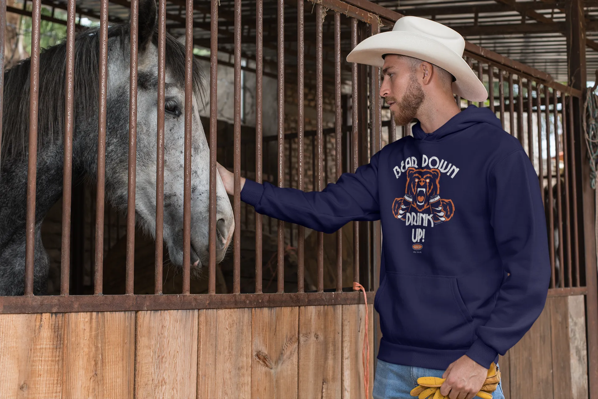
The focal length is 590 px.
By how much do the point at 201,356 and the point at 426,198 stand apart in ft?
2.82

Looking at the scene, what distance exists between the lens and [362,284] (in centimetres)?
279

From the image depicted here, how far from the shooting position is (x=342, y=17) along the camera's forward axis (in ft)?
19.6

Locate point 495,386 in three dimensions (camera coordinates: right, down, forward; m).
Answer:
(0.53, 0.51, 1.60)

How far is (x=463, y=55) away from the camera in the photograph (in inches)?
121

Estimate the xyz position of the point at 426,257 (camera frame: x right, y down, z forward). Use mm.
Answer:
(379, 171, 1744)

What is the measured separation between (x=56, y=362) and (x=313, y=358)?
1009 millimetres

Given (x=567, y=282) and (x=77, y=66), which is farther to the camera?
(x=567, y=282)

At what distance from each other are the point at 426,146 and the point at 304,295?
0.76 metres

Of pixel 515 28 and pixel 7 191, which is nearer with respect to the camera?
pixel 7 191

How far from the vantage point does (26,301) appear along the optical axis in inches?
58.7

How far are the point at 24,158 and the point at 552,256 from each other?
2.86 m

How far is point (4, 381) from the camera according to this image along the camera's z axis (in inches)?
56.3

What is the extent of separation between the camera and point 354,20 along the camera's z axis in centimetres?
258

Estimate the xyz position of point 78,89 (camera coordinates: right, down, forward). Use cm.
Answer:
(-77, -38, 205)

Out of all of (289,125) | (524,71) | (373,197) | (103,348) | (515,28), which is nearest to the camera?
(103,348)

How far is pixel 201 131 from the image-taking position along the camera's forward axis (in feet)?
6.78

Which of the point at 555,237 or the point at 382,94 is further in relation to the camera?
the point at 555,237

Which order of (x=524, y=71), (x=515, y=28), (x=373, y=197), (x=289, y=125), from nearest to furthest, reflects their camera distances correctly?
1. (x=373, y=197)
2. (x=524, y=71)
3. (x=515, y=28)
4. (x=289, y=125)

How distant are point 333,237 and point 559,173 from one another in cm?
268

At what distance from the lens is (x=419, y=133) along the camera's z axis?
1.87 meters

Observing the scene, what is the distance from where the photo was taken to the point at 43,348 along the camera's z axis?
4.97 feet

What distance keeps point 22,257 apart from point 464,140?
1.67 meters
